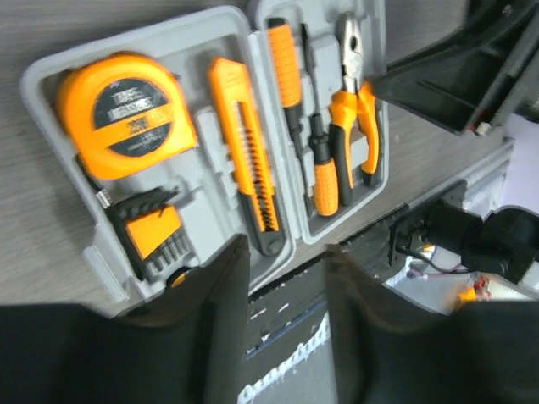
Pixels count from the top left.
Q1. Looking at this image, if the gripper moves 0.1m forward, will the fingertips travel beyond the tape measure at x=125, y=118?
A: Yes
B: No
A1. A: Yes

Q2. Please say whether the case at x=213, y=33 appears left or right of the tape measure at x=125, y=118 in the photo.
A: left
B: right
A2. B: right

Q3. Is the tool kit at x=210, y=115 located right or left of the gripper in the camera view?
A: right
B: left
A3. B: left

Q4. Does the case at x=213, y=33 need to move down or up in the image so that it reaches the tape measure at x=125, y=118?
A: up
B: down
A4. B: down

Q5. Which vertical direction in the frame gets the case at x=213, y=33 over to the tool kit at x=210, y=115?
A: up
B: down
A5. B: down

